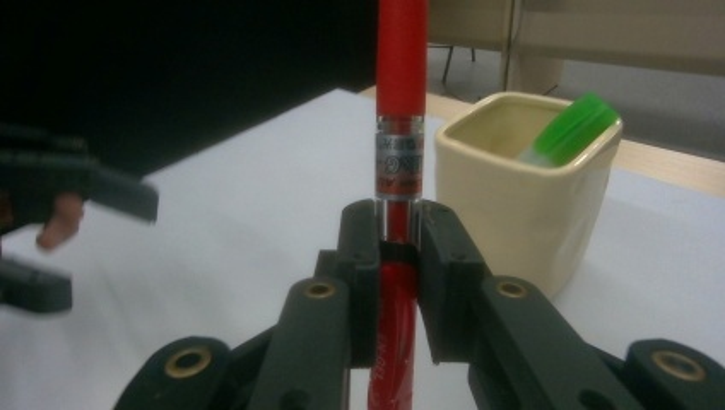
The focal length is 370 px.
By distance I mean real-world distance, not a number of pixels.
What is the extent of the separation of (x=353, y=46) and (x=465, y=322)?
3.893 ft

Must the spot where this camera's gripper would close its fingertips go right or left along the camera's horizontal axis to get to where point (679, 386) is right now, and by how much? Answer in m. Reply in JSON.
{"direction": "right", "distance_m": 0.034}

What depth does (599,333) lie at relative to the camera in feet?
0.735

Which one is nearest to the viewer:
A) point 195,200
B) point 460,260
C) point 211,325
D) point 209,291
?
point 460,260

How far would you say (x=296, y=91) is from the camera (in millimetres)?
1035

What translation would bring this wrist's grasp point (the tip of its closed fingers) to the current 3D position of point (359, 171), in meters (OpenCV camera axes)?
(-0.011, -0.043, 0.291)

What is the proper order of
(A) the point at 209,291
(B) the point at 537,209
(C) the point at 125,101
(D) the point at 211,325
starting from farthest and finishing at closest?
(C) the point at 125,101, (A) the point at 209,291, (D) the point at 211,325, (B) the point at 537,209

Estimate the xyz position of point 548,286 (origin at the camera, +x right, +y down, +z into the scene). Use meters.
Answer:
(0.113, 0.049, 0.225)

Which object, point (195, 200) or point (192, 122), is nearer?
point (195, 200)

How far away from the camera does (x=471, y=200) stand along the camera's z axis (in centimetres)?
21.4

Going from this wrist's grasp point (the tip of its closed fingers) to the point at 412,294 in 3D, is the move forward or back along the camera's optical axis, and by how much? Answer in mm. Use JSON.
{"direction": "back", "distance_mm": 21}

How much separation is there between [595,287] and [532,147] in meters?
0.111

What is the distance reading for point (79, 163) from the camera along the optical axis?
0.698 ft

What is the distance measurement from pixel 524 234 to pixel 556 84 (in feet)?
7.373

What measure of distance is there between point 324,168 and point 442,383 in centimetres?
26.6

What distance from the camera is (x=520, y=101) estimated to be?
0.244 meters

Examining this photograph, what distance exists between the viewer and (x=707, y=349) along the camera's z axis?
20.9cm

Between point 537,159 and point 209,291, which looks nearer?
point 537,159

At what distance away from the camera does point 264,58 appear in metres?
0.932

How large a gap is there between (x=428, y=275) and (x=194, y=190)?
1.290 ft

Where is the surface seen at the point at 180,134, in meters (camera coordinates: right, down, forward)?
(-0.412, -0.161, 0.841)

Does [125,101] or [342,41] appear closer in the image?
[125,101]

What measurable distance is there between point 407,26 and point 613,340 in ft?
0.754

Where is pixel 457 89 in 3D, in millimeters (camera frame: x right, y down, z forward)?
(539, -651, 2092)

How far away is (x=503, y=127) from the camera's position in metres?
0.258

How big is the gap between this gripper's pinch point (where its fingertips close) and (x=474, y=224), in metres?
0.126

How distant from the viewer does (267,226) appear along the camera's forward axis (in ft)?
1.149
